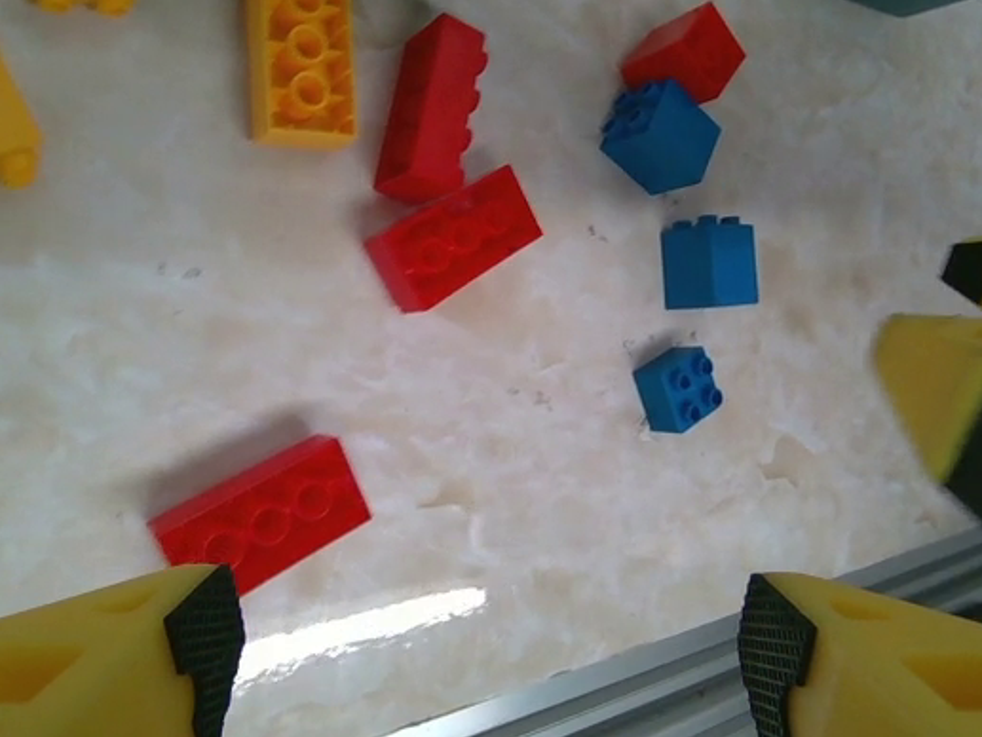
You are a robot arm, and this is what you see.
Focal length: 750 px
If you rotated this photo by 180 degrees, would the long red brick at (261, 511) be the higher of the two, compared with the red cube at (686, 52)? yes
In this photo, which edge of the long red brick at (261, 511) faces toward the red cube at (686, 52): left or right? right
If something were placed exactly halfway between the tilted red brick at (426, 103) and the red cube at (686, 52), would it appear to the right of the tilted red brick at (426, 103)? yes
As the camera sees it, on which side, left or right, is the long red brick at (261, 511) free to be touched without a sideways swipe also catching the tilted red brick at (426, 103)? left
